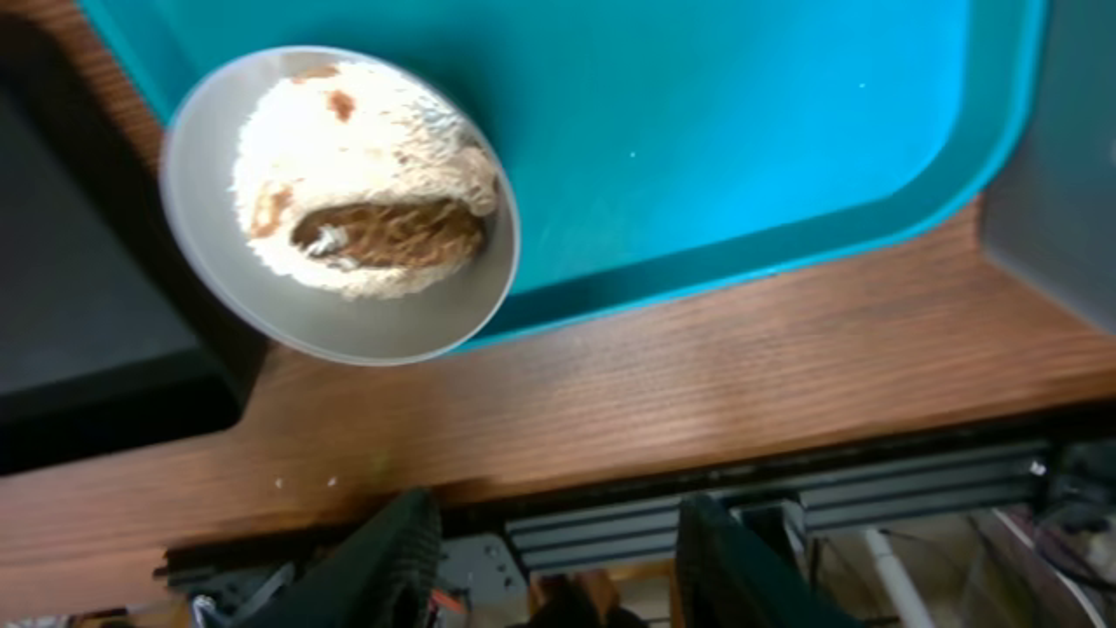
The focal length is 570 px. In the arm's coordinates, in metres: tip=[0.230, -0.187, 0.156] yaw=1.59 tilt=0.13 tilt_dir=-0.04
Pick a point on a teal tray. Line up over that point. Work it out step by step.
Teal tray: at (738, 138)
Where the gripper would land: (562, 174)
Offset right in the picture ≈ 0.069 m
Offset up in the picture ≈ 0.017 m
Picture right, in the arm's axes = (cos(yaw), sin(yaw)) = (cos(1.59), sin(1.59)) = (-0.019, 1.000)
Picture up, in the arm's axes = (-sin(yaw), cos(yaw)) = (-1.000, -0.019)
Move = offset right · picture right + offset up · picture up = 0.069 · (-0.019, 1.000) + 0.017 · (-1.000, -0.019) = (-0.018, 0.069) m
Goal = tip + move = (0.230, -0.187) + (-0.018, 0.069) = (0.212, -0.118) m
Length of the move = √((-0.018)² + 0.069²) = 0.071 m
Lined up to begin with (within 0.02 m)? 0.071 ≥ 0.02, so no
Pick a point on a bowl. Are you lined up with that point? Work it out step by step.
Bowl: at (370, 332)
Where the gripper would land: (562, 174)
Offset right in the picture ≈ -0.079 m
Offset up in the picture ≈ -0.057 m
Picture right, in the arm's axes = (cos(yaw), sin(yaw)) = (cos(1.59), sin(1.59)) = (-0.019, 1.000)
Picture up, in the arm's axes = (-sin(yaw), cos(yaw)) = (-1.000, -0.019)
Move = offset right · picture right + offset up · picture up = -0.079 · (-0.019, 1.000) + (-0.057) · (-1.000, -0.019) = (0.059, -0.078) m
Goal = tip + move = (0.230, -0.187) + (0.059, -0.078) = (0.289, -0.265) m
Length of the move = √(0.059² + (-0.078)²) = 0.098 m
Lined up (within 0.02 m)? 0.098 ≥ 0.02, so no
